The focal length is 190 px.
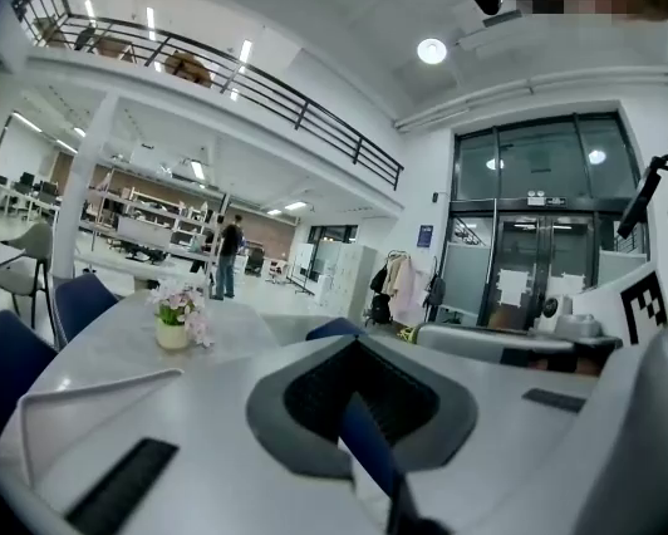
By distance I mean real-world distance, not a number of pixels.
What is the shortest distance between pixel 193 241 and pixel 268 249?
12.504 feet

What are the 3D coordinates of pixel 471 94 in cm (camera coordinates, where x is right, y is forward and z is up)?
(267.3, 225.3, 338.1)

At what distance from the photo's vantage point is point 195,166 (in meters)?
3.197

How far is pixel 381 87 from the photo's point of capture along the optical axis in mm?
3115

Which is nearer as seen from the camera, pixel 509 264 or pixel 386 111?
pixel 509 264

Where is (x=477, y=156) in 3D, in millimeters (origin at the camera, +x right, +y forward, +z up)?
(2969, 2874, 2267)

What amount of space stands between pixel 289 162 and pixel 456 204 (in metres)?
3.183

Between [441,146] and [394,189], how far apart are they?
4.818 feet

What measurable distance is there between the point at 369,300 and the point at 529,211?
363.7 cm

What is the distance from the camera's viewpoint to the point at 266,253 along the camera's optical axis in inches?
245.95

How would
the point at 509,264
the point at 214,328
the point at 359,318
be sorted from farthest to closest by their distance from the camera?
the point at 359,318 → the point at 509,264 → the point at 214,328

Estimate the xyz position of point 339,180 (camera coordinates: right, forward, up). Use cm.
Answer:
(7.9, 306.2, 150.7)

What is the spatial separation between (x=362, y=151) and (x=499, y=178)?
2.774 meters

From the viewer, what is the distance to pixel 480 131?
2755 mm

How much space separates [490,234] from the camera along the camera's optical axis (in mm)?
2658

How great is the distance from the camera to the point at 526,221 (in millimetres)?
2133

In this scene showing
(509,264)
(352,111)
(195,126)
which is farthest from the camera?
(352,111)

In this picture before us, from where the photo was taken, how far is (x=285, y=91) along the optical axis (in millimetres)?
2389

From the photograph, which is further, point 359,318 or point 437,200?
point 359,318

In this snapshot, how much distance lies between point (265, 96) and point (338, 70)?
1.881 metres

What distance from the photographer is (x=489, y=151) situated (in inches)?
104.69

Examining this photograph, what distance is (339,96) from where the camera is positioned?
298.6 cm

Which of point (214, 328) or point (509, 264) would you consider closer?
point (214, 328)
